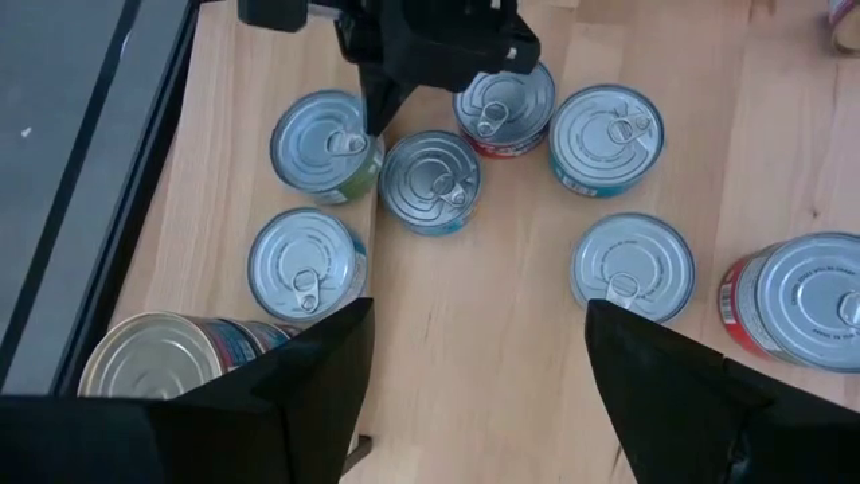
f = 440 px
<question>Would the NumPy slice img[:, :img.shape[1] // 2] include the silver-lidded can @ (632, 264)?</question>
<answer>no</answer>
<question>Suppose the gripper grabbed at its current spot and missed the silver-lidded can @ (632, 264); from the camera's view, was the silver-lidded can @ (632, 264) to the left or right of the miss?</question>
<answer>right</answer>
